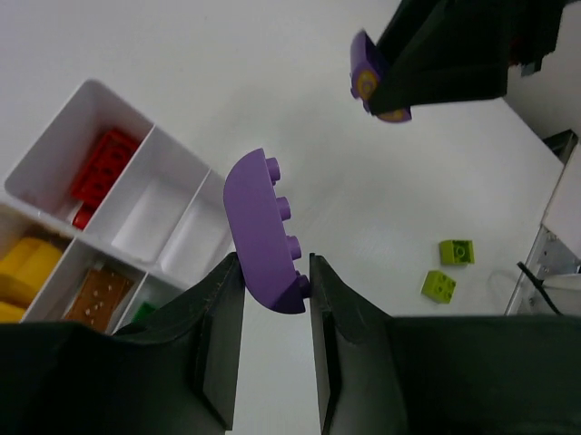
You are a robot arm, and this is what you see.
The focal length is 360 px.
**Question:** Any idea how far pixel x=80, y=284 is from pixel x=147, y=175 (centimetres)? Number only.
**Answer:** 11

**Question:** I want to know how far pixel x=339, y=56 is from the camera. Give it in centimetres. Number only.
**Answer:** 48

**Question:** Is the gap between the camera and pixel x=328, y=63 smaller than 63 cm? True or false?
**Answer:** true

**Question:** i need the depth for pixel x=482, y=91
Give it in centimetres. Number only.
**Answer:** 22

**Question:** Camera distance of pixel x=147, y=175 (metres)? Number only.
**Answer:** 0.33

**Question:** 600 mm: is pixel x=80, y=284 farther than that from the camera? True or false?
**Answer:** false

